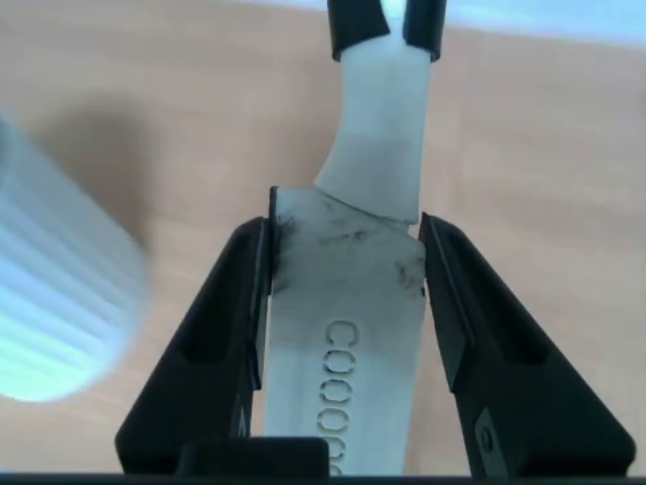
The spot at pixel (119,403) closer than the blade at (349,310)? Nope.
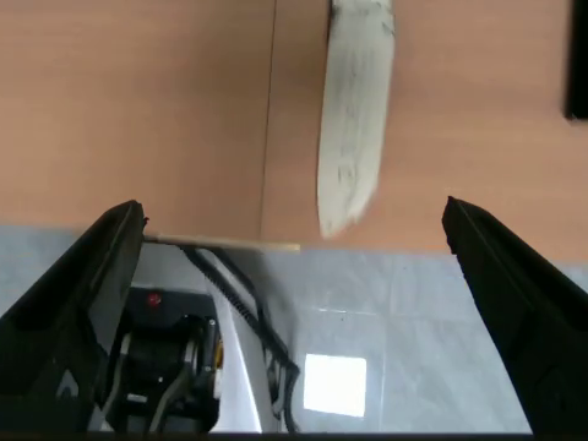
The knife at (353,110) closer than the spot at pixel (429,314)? Yep.
